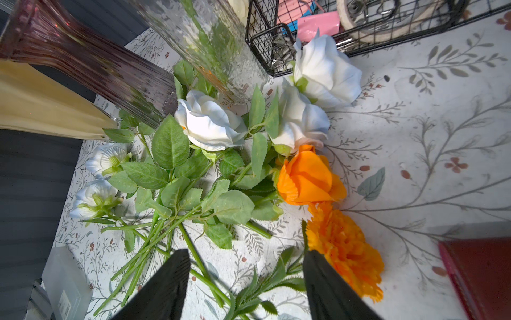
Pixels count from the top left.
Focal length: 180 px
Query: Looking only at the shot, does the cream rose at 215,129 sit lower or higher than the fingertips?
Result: higher
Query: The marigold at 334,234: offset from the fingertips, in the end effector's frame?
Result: right: 2.6in, down: 1.0in and forward: 1.5in
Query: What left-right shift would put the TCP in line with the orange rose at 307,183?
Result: right: 2.0in
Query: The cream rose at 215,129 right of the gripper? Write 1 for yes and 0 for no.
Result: 0
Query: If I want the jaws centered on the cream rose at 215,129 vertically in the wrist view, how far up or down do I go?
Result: up: 1.1in
